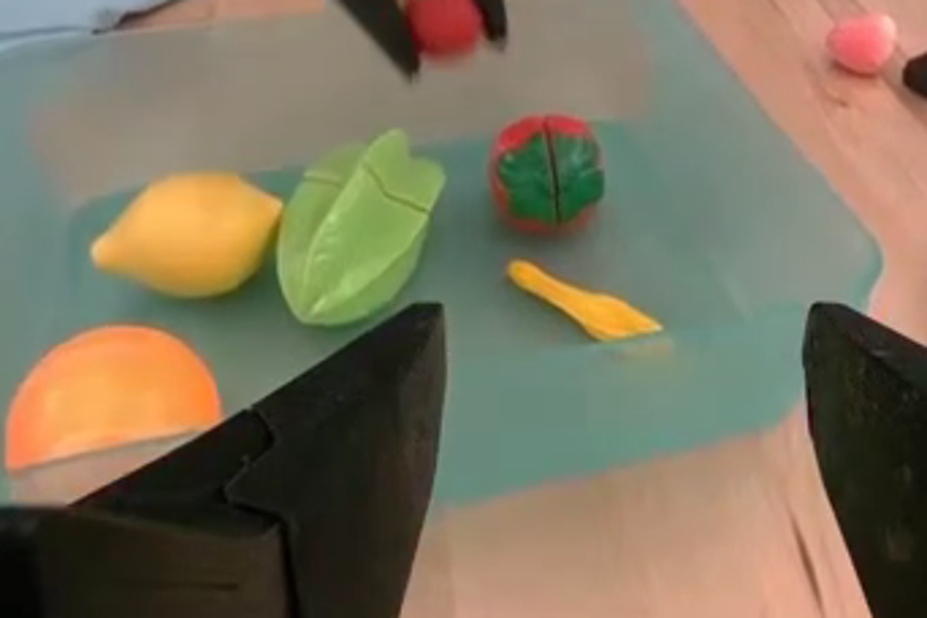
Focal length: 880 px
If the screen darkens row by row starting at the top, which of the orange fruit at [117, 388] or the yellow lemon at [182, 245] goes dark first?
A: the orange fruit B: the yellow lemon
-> B: the yellow lemon
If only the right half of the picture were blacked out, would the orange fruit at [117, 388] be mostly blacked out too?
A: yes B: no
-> B: no
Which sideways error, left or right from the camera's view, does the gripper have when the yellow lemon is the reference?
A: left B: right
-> B: right
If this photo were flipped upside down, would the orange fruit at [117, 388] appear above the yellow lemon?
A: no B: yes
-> B: yes
